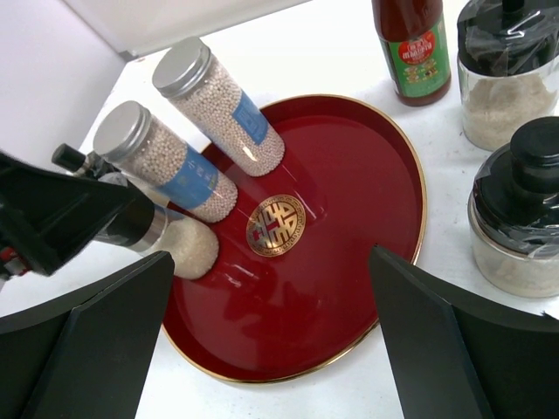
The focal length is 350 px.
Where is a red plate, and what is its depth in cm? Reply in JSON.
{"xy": [265, 319], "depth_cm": 31.3}
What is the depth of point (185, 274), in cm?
35.8
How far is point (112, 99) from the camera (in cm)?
71.6
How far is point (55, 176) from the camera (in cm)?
21.7
